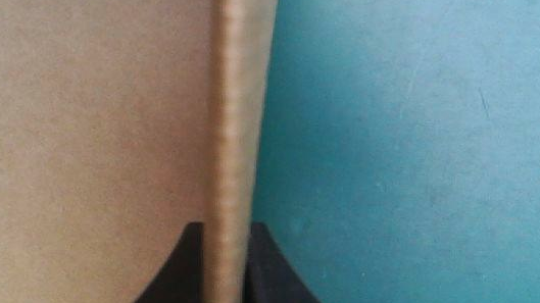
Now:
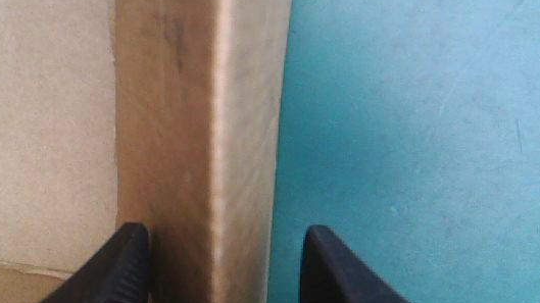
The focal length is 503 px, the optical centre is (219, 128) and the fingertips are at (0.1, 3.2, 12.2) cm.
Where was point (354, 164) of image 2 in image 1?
[338, 147]
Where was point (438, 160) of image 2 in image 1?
[413, 134]
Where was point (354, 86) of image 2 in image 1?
[329, 74]
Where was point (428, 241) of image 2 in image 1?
[415, 211]
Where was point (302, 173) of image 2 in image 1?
[293, 162]
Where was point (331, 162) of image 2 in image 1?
[317, 148]
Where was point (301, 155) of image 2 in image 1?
[290, 145]
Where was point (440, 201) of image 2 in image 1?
[420, 172]
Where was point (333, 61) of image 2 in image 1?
[308, 55]
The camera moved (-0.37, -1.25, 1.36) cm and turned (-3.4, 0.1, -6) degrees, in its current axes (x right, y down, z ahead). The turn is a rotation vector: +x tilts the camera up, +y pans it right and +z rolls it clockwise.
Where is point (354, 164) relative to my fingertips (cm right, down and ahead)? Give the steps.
Match in image 1: (338, 147)
Lens distortion: small
Corrected for the turn = (338, 147) rotated by (3.4, -0.1, 6) degrees = (336, 129)
Shift in y = 129 - 164 = -35 px
Pixels from centre = 129 - 128 = 1 px
Depth = (focal length * move down - pixels from centre * move ahead) / shift = (503 * (-1.25) - 1 * 1.36) / (-35) = (-628.75 - 1.36) / (-35) = -630.11 / (-35) = 18.0 cm
Right of the camera = (x - centre x) * depth / focal length = (354 - 219) * 18.0 / 503 = 4.8 cm
Down from the camera = (y - centre y) * depth / focal length = (164 - 128) * 18.0 / 503 = 1.3 cm
From the fingertips = (right, down, depth) - fingertips = (4.8, 1.3, 18.0) - (0.1, 3.2, 12.2) = (4.7, -1.9, 5.8) cm
Is that point where the fingertips would close? no
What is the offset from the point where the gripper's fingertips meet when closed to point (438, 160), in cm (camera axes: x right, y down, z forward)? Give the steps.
Match in image 1: (413, 134)
Lens distortion: small
Corrected for the turn = (413, 134) rotated by (3.4, -0.1, 6) degrees = (412, 124)
Shift in y = 124 - 160 = -36 px
Pixels from centre = 124 - 128 = -4 px
Depth = (focal length * move down - pixels from centre * move ahead) / shift = (503 * (-1.25) - (-4) * 1.36) / (-36) = (-628.75 - (-5.44)) / (-36) = -623.31 / (-36) = 17.3 cm
Right of the camera = (x - centre x) * depth / focal length = (438 - 219) * 17.3 / 503 = 7.5 cm
Down from the camera = (y - centre y) * depth / focal length = (160 - 128) * 17.3 / 503 = 1.1 cm
From the fingertips = (right, down, depth) - fingertips = (7.5, 1.1, 17.3) - (0.1, 3.2, 12.2) = (7.4, -2.1, 5.1) cm
Is that point where the fingertips would close? no
